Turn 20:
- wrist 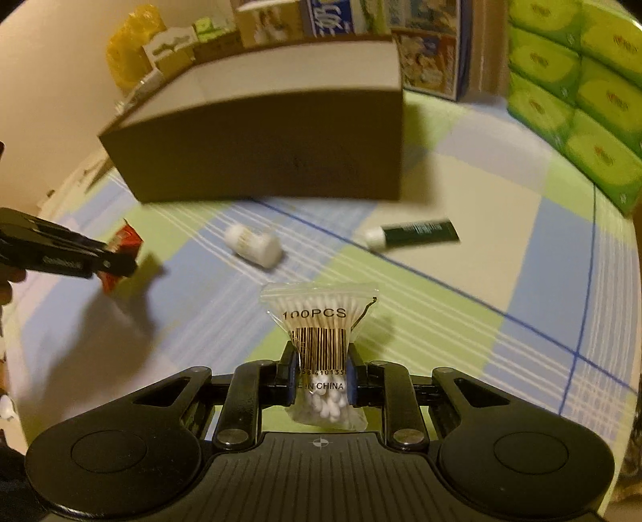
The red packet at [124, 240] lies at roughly 23 centimeters from the camera.
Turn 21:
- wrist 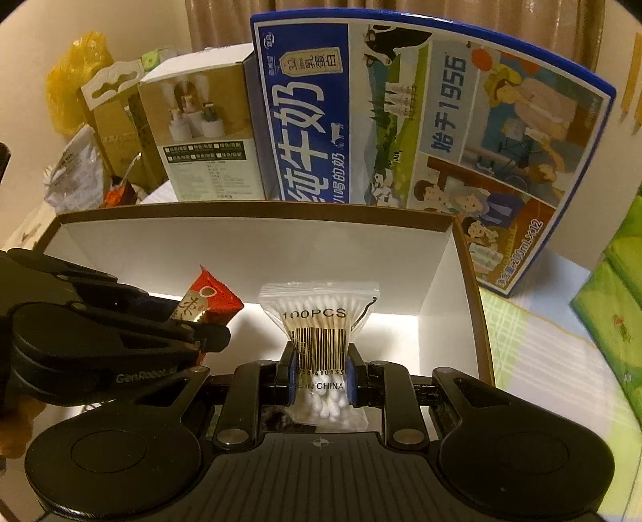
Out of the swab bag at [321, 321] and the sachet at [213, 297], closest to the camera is the swab bag.
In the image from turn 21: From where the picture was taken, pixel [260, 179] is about 33 centimeters away.
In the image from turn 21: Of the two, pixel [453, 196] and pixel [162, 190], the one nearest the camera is pixel [453, 196].
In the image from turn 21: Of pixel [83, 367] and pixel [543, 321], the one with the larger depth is pixel [543, 321].
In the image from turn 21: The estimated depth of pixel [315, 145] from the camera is 26 centimeters.
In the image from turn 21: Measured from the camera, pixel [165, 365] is 11 centimeters away.
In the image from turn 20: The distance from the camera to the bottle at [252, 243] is 24 centimeters.
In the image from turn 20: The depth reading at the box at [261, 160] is 26 centimeters.
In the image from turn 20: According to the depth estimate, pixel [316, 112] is 21 centimeters from the camera.
